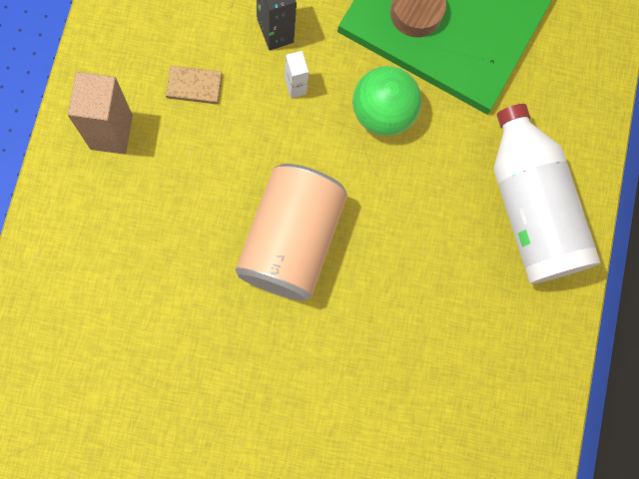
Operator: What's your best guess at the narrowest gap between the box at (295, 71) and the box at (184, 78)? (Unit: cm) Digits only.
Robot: 6
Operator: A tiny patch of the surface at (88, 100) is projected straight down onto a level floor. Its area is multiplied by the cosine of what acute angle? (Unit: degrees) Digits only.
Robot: 0
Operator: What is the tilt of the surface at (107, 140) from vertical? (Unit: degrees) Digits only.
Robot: 0
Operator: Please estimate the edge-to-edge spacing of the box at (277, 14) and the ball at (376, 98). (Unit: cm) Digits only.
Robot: 8
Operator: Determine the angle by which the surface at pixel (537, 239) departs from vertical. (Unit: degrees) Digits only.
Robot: 44
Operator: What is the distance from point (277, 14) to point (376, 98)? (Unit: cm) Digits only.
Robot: 12
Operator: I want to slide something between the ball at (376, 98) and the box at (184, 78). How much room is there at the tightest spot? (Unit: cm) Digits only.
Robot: 13
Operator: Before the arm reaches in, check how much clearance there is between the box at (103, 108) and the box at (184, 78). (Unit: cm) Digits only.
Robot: 4
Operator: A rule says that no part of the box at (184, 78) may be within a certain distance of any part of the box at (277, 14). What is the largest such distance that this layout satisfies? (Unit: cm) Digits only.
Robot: 5
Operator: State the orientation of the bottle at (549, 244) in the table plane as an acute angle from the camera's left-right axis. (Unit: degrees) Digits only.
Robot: 75
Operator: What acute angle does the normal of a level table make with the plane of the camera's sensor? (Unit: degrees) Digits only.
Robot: 78
